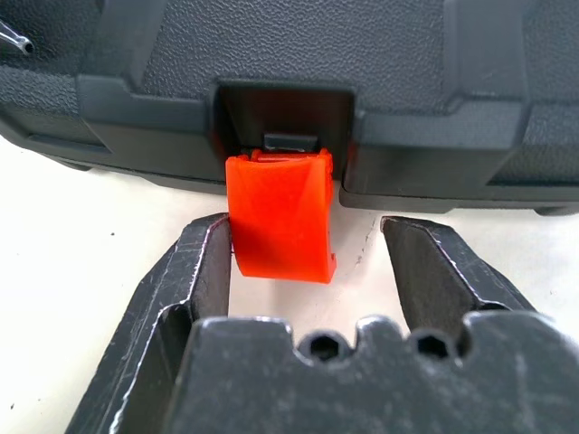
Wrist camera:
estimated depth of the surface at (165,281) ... 0.07 m.
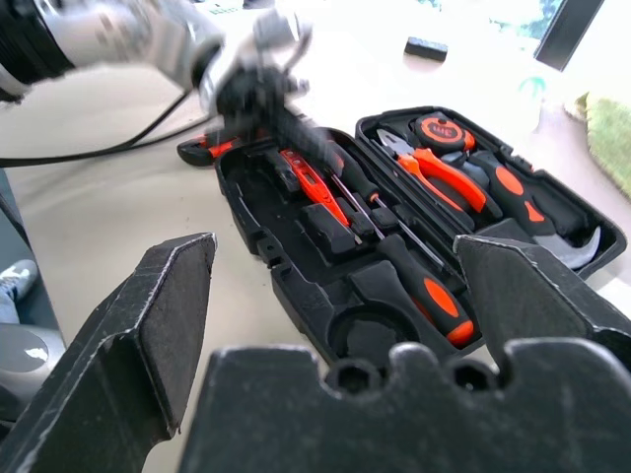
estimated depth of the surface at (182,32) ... 0.28 m.
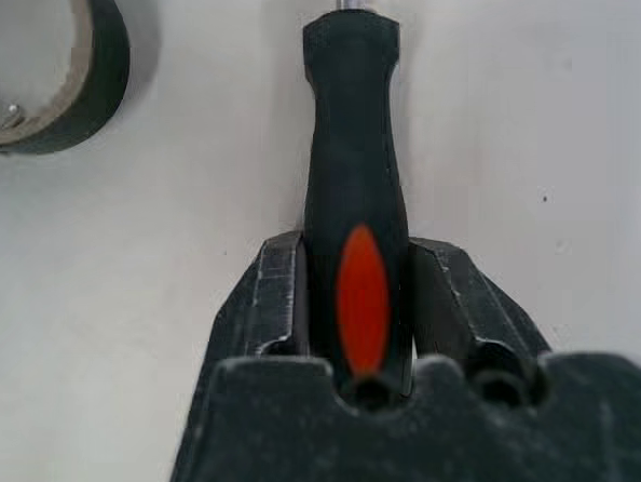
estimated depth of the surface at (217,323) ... 0.07 m.
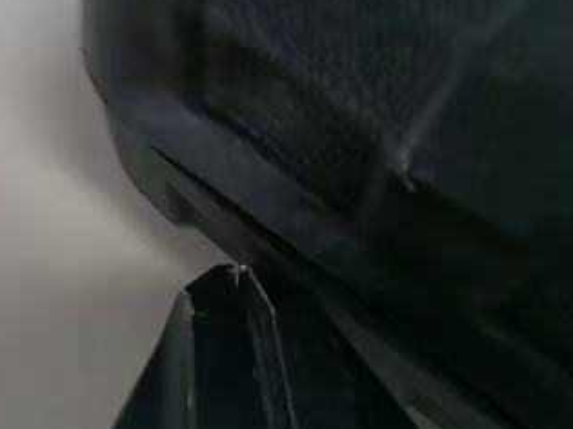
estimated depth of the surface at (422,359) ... 0.07 m.
